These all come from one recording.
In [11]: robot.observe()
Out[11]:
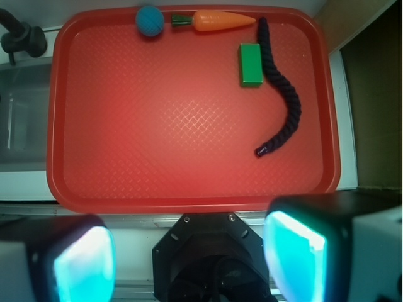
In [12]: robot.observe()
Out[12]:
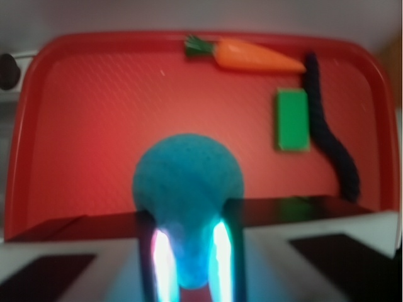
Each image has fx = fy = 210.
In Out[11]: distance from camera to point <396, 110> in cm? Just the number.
22.7

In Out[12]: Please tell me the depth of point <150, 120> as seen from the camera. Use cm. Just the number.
21.8

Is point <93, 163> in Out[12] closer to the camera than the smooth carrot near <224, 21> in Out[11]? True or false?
true

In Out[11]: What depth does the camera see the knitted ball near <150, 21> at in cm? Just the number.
27.9

